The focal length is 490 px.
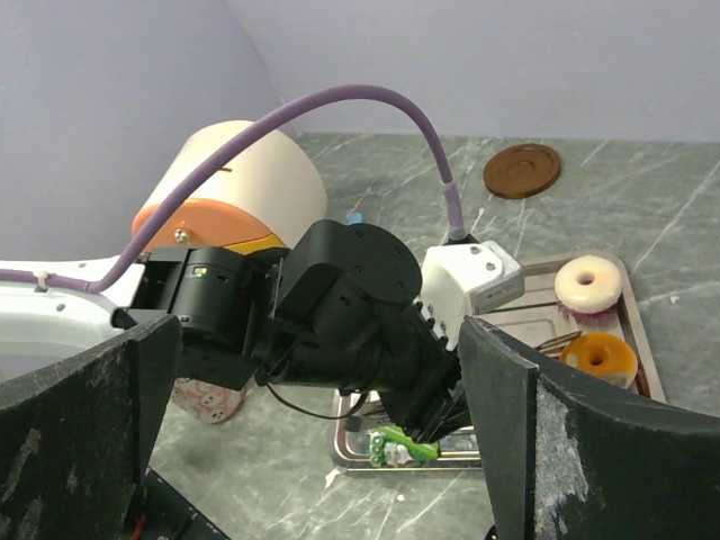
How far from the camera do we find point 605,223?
631 mm

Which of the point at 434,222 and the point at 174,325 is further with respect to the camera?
the point at 434,222

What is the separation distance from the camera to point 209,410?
636mm

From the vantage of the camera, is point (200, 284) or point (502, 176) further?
point (502, 176)

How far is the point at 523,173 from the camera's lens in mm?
731

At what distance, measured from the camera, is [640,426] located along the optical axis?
2.54 inches

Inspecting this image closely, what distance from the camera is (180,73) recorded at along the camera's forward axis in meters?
0.869

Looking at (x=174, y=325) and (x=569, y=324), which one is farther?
(x=569, y=324)

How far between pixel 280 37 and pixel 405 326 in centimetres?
79.1

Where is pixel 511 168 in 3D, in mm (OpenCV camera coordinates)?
(228, -154, 750)

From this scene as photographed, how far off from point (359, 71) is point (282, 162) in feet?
1.075

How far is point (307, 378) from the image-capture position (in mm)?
320

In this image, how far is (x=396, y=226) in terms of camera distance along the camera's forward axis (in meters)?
0.779

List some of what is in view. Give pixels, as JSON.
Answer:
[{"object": "cream ring", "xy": [572, 289]}]

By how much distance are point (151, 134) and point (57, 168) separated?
171 millimetres

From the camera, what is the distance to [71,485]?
8.7cm

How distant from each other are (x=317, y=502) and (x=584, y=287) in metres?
0.380

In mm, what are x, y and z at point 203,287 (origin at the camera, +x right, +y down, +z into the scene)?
(-94, 10, 287)
